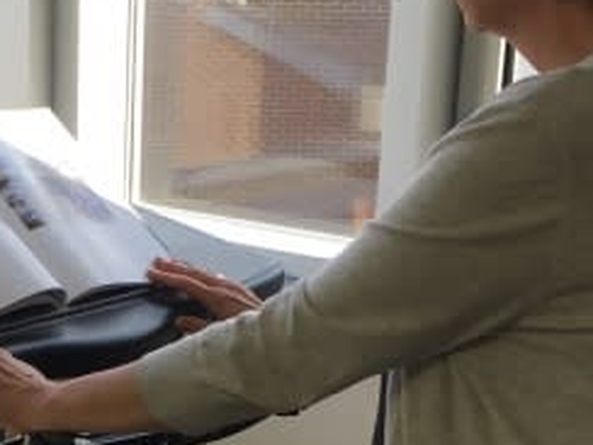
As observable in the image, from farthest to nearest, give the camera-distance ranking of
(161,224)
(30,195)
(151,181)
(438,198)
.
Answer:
(151,181) > (161,224) > (30,195) > (438,198)

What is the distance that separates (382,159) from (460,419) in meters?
1.02

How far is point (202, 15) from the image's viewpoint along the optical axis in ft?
7.78

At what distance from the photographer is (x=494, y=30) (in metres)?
1.21

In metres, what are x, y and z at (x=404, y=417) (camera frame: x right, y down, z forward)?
(0.08, 0.15, 1.13)

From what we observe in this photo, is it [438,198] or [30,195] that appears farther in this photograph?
[30,195]

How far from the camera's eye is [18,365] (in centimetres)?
119

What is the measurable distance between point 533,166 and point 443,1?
3.36 ft

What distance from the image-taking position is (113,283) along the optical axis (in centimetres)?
135

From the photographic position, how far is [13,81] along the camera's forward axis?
2.33 metres

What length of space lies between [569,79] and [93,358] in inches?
18.5

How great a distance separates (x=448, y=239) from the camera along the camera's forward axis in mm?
1050

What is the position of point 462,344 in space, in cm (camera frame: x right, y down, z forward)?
(12, 9, 110)

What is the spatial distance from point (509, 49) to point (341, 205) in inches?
14.4

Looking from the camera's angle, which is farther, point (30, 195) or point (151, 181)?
point (151, 181)

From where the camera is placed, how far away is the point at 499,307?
108cm

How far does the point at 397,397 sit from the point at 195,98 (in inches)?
52.9

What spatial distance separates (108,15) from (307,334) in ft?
4.67

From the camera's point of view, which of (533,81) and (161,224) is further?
(161,224)

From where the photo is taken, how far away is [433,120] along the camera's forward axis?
2.08m

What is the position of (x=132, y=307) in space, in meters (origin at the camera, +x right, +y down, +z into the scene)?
(-0.15, 0.08, 1.36)

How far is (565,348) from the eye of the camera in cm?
109

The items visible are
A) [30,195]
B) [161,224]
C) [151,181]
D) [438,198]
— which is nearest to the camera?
[438,198]
